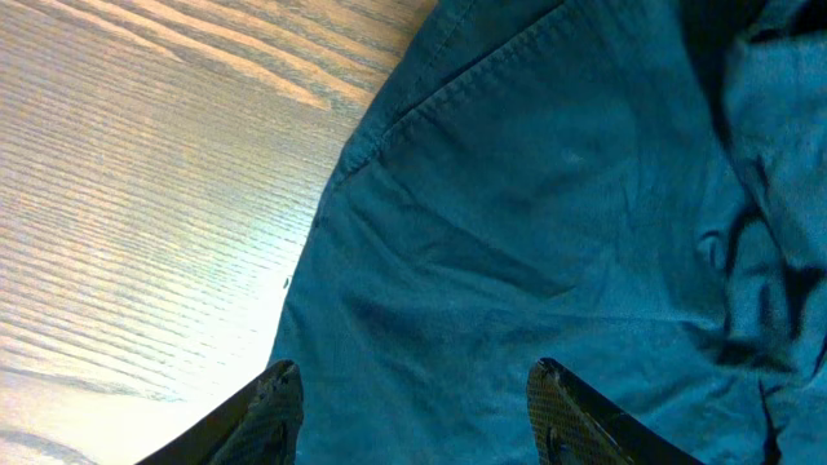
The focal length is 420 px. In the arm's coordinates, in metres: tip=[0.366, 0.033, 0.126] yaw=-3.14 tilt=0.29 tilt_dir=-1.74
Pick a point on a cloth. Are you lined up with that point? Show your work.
Cloth: pixel (573, 213)
Spot straight below the gripper: (402, 256)
Gap right in the image ≈ 0.093 m
Gap up in the image ≈ 0.023 m
Image right, in the arm's axes = (cos(yaw), sin(yaw)) = (cos(-3.14), sin(-3.14)) = (-1.000, -0.002)
Image up, in the arm's axes = (-sin(yaw), cos(yaw)) = (0.002, -1.000)
Move = gap right * image right + gap up * image up = 0.093 * (-1.000, -0.002) + 0.023 * (0.002, -1.000) = (-0.093, -0.023) m
Goal = tip + move = (0.366, 0.033) + (-0.093, -0.023) = (0.273, 0.010) m
Distance to move = sqrt((-0.093)^2 + (-0.023)^2) = 0.096 m
Lined up (within 0.02 m)? 0.096 >= 0.02, so no
